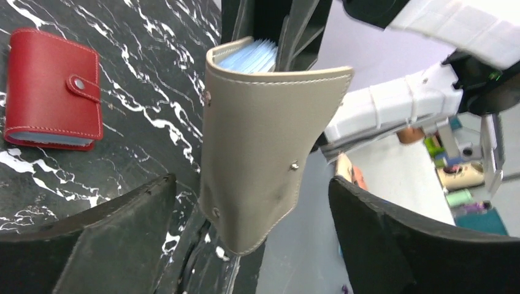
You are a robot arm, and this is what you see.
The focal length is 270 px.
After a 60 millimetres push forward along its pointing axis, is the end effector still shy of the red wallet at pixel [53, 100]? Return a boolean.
True
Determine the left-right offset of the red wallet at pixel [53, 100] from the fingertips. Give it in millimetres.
178 to the left
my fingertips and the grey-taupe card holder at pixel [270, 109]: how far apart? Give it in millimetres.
57
